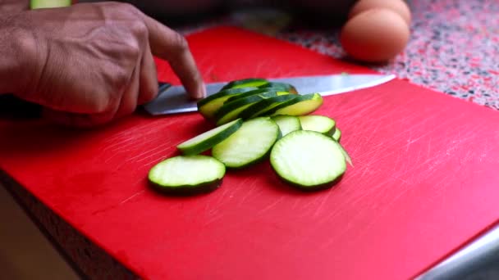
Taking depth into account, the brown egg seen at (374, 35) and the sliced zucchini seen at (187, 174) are 23cm apart.
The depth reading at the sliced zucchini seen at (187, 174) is 52cm.
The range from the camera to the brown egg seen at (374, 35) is 67cm.
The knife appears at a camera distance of 63cm.
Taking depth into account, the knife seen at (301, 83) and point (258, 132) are 10cm apart.
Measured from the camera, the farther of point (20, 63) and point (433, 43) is point (433, 43).
